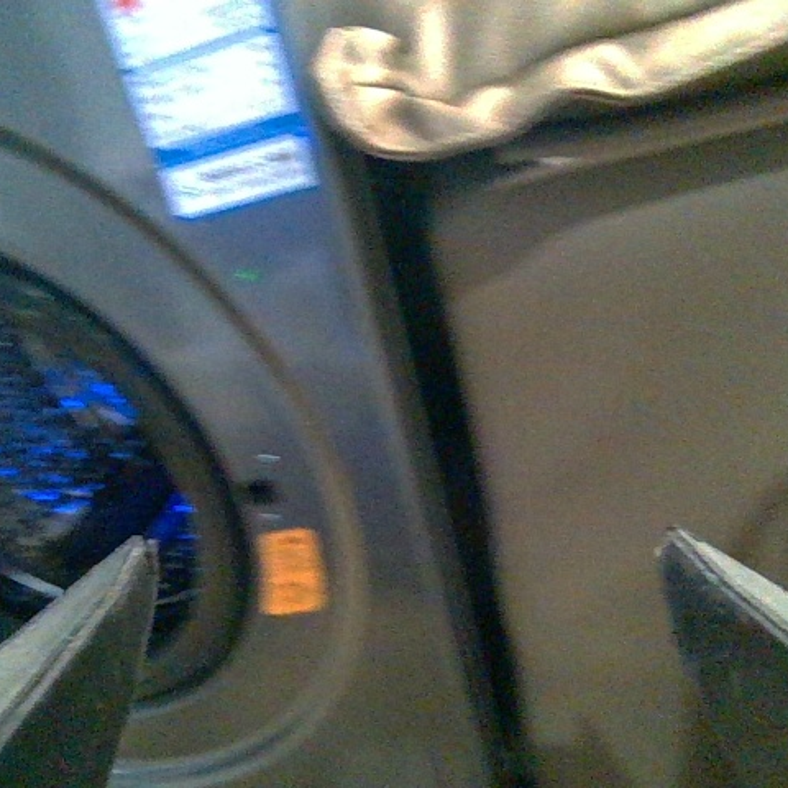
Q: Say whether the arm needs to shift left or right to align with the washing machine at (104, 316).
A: left
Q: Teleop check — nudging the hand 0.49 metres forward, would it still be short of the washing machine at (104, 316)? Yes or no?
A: no
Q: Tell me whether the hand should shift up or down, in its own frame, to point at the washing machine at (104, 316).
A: down
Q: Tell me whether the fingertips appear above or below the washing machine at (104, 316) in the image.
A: below
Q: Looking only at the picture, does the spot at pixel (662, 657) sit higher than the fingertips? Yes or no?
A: no
